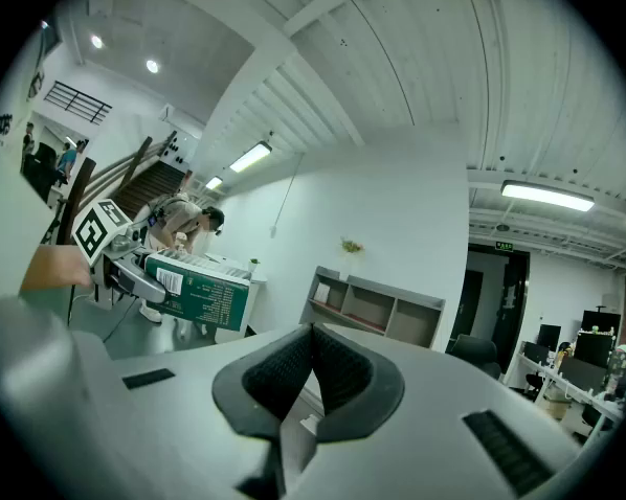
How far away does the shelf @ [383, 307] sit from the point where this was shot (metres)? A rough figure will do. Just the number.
1.03
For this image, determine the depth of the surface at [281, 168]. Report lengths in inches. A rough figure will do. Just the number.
106
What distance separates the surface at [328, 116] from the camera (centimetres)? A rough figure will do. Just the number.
157
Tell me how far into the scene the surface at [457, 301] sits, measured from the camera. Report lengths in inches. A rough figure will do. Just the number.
29
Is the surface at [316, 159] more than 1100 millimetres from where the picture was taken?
Yes
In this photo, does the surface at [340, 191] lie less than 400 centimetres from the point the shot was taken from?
Yes
